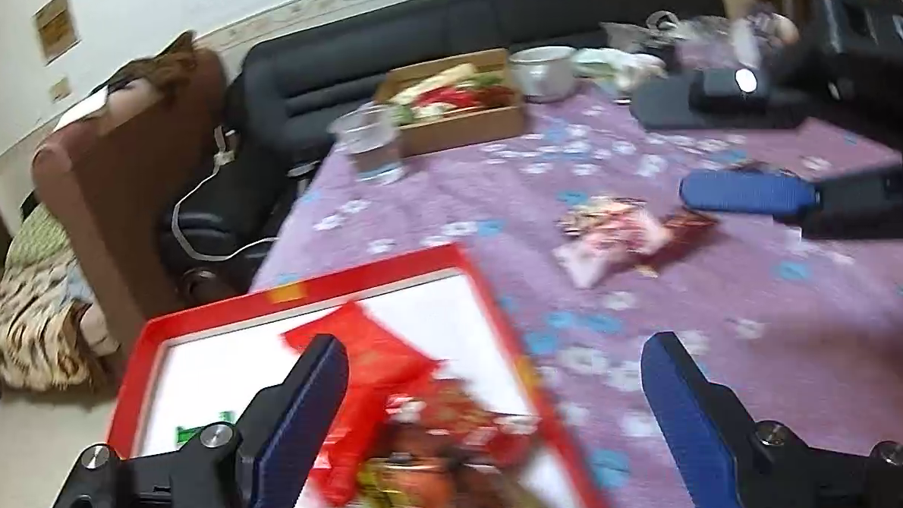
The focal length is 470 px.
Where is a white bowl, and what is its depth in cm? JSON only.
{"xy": [543, 70], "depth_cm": 60.3}
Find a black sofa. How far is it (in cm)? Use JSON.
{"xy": [479, 20], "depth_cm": 150.5}
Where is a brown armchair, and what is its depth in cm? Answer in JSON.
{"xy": [130, 172], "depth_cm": 103.2}
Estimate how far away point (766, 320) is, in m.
0.256
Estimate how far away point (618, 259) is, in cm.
32.0
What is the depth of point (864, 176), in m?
0.144
